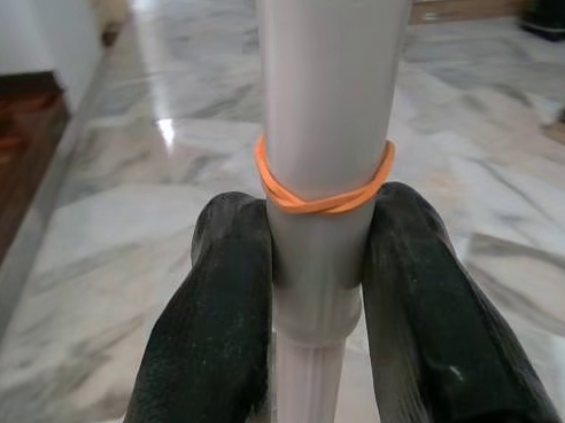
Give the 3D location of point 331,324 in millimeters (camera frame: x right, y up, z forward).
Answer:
(11, -25, 105)

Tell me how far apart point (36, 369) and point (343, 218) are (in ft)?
3.433

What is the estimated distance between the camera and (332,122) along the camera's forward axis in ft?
0.217

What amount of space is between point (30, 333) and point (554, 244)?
3.930ft

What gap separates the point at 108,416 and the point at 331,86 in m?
0.951

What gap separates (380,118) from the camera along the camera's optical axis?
2.77 inches

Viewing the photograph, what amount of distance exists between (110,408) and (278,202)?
93.5 cm

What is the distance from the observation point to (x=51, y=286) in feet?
3.640

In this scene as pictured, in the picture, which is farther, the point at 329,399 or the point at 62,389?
the point at 62,389

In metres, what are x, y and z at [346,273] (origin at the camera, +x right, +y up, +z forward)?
(0.012, -0.012, 0.092)

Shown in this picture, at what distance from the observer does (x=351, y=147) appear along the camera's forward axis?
0.228ft

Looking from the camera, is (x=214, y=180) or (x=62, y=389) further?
(x=214, y=180)

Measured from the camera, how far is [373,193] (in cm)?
7.7

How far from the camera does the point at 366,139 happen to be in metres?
0.070

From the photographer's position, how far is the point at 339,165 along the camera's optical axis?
71mm

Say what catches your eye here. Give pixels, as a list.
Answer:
- orange rubber band (317, 205)

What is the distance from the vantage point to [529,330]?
94.1 cm
